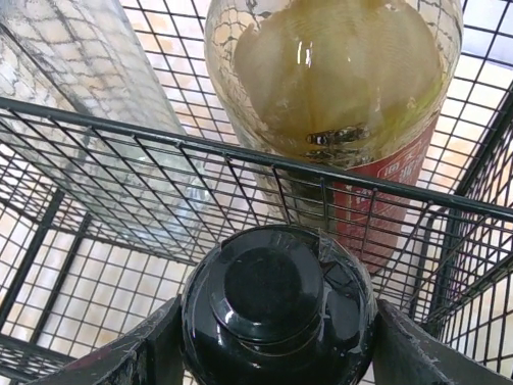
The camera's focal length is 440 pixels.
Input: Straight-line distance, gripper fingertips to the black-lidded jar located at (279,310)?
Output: approximately 1.7 inches
